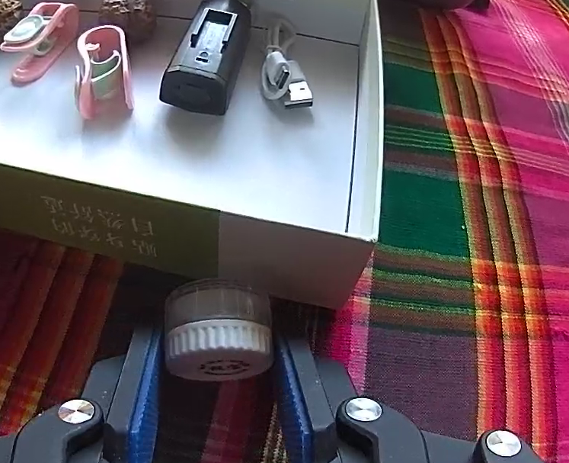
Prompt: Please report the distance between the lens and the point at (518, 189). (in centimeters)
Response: 17.6 cm.

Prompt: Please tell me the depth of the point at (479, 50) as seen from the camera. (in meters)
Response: 0.239 m.

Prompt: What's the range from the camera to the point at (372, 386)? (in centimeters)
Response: 12.5 cm.

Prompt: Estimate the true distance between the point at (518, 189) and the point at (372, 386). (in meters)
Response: 0.106 m.

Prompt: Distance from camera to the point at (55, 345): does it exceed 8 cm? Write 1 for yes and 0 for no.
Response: 1

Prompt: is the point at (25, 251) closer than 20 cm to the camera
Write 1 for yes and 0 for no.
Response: 1

